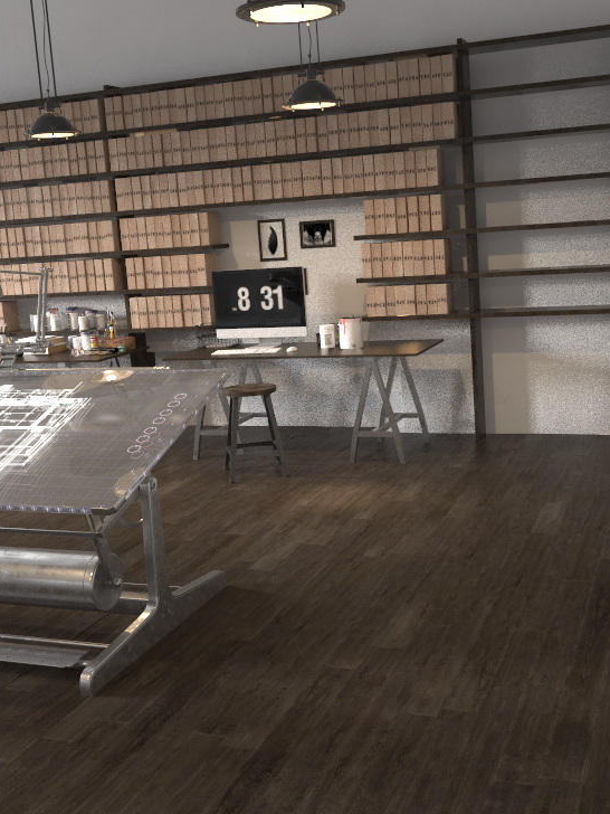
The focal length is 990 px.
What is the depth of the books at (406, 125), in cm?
619.6
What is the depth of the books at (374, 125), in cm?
626.7
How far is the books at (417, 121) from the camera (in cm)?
617.4
